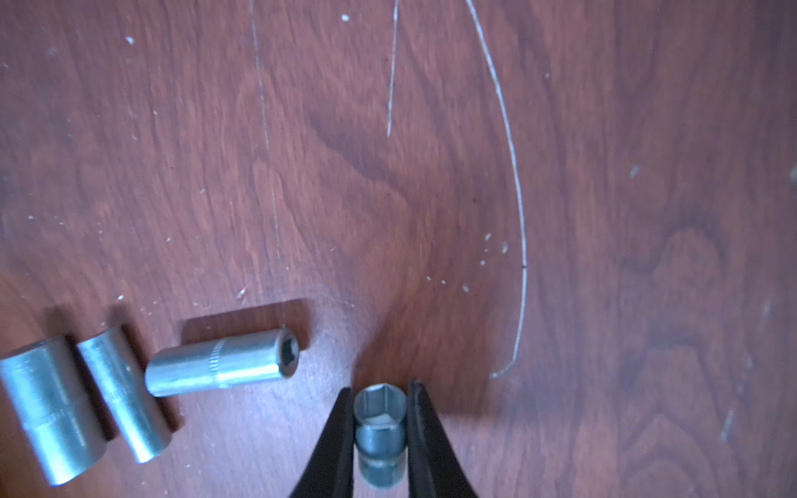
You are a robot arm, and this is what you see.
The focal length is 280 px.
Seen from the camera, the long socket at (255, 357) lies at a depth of 8cm.
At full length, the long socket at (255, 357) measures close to 5cm.
